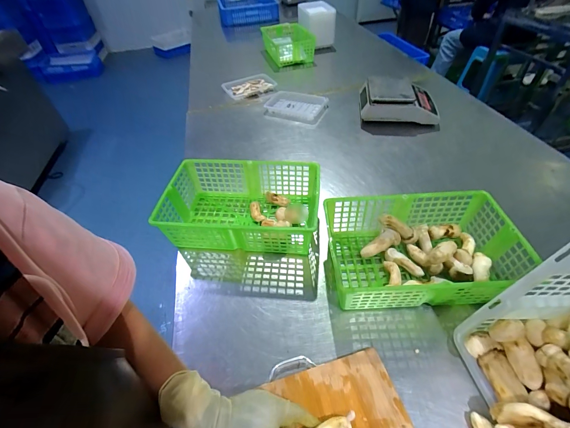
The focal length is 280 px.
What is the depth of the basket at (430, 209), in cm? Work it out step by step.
Opposite edges: (331, 265), (538, 254)
Physical size ≈ 40.8 cm
Apparent size = √((538 − 331)² + (265 − 254)²) = 207 px
Distance = focal length × physical size / apparent size = 280 × 40.8 / 207 = 55.2 cm
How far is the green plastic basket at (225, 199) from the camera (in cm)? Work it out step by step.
Opposite edges: (150, 214), (318, 221)
Physical size ≈ 38.7 cm
Apparent size = √((318 − 150)² + (221 − 214)²) = 168 px
Distance = focal length × physical size / apparent size = 280 × 38.7 / 168 = 64.5 cm
